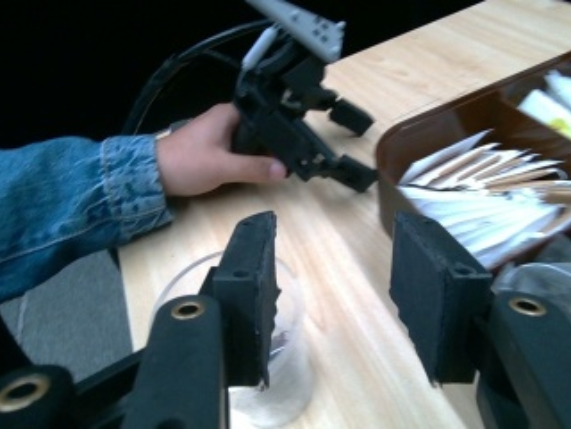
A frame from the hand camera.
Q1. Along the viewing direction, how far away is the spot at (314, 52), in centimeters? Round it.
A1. About 26 centimeters.

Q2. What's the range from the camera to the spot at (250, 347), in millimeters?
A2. About 75 millimeters.

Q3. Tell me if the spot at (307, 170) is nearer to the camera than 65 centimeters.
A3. Yes.

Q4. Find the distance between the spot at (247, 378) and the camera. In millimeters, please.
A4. About 77 millimeters.

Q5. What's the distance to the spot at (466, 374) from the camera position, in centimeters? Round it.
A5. About 8 centimeters.

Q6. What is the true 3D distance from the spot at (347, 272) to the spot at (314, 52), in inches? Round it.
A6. About 6 inches.

